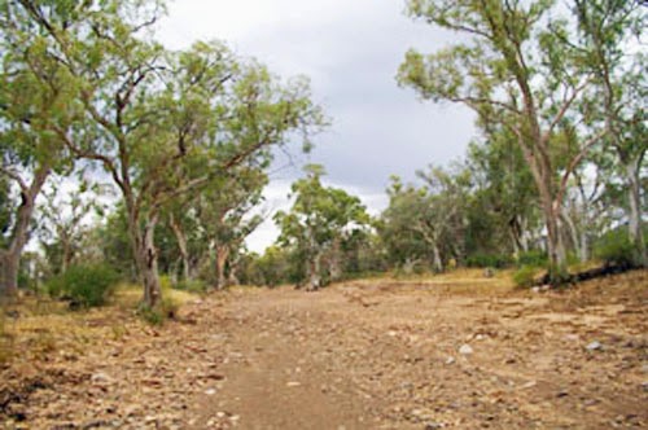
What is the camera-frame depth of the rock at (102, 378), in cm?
525.0
